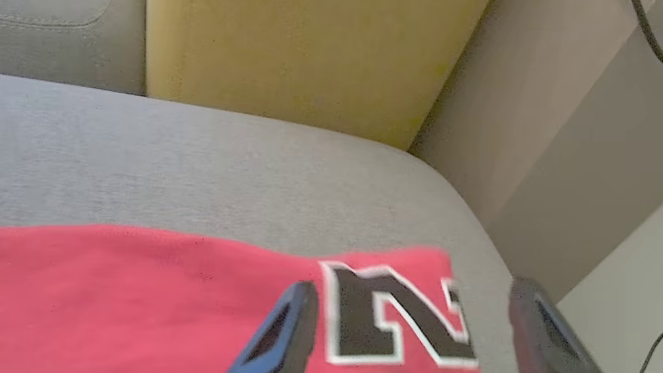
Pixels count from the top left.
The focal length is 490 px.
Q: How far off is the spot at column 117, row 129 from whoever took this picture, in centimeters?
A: Looks like 37 centimeters.
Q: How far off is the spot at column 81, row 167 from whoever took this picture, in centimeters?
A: Looks like 32 centimeters.
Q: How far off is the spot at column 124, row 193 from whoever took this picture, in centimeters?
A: Looks like 31 centimeters.
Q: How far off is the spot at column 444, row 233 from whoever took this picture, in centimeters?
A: Looks like 40 centimeters.
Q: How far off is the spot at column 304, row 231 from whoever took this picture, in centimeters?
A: Looks like 34 centimeters.
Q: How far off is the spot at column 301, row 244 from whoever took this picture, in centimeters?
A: Looks like 33 centimeters.
